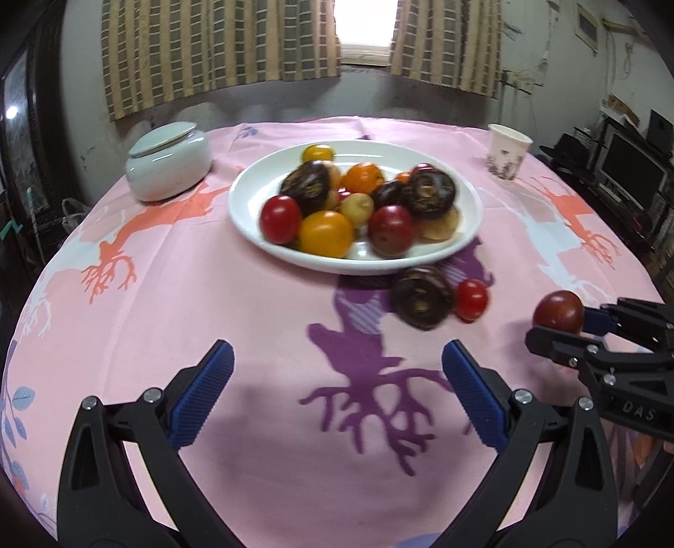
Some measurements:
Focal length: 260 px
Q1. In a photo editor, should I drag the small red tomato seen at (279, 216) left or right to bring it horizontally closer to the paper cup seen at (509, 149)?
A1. right

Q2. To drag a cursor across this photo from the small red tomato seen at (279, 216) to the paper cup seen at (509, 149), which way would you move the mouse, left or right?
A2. right

